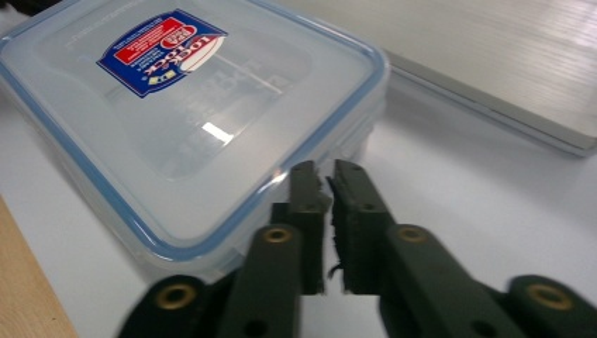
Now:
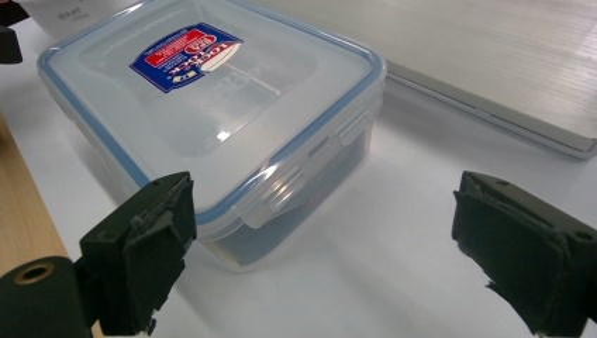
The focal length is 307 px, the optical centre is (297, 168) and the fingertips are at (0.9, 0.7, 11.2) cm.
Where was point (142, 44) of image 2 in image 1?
[110, 35]
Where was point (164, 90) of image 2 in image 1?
[139, 95]
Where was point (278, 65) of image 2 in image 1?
[269, 63]
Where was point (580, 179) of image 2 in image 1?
[580, 178]
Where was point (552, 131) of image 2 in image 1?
[554, 128]
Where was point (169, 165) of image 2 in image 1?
[151, 186]
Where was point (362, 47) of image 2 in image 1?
[362, 42]
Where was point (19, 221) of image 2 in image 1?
out of view
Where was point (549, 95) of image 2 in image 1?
[551, 88]
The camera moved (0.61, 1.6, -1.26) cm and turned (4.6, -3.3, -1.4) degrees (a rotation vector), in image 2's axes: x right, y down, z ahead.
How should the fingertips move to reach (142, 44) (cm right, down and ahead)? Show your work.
Match in image 1: (110, 35)
Lens distortion: small
With the camera's turn undone = (110, 35) rotated by (-4.6, 3.3, 1.4) degrees = (141, 63)
Shift in y = 63 - 44 = 19 px
Pixels from centre = 63 - 168 = -105 px
Depth = (focal length * move down - pixels from centre * move ahead) / shift = (307 * 1.6 - (-105) * (-1.26)) / 19 = (491.2 - 132.3) / 19 = 358.9 / 19 = 18.9 cm
Right of the camera = (x - centre x) * depth / focal length = (142 - 297) * 18.9 / 307 = -9.5 cm
Down from the camera = (y - centre y) * depth / focal length = (44 - 168) * 18.9 / 307 = -7.6 cm
From the fingertips = (right, down, depth) - fingertips = (-9.5, -7.6, 18.9) - (0.9, 0.7, 11.2) = (-10.4, -8.3, 7.7) cm
Between the fingers? no
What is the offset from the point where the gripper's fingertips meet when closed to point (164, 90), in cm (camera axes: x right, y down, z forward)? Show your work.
Match in image 1: (139, 95)
Lens distortion: small
With the camera's turn undone = (139, 95) rotated by (-4.6, 3.3, 1.4) degrees = (164, 119)
Shift in y = 119 - 90 = 29 px
Pixels from centre = 119 - 168 = -49 px
Depth = (focal length * move down - pixels from centre * move ahead) / shift = (307 * 1.6 - (-49) * (-1.26)) / 29 = (491.2 - 61.74) / 29 = 429.46 / 29 = 14.8 cm
Right of the camera = (x - centre x) * depth / focal length = (164 - 297) * 14.8 / 307 = -6.4 cm
Down from the camera = (y - centre y) * depth / focal length = (90 - 168) * 14.8 / 307 = -3.8 cm
From the fingertips = (right, down, depth) - fingertips = (-6.4, -3.8, 14.8) - (0.9, 0.7, 11.2) = (-7.3, -4.5, 3.6) cm
Between the fingers? no
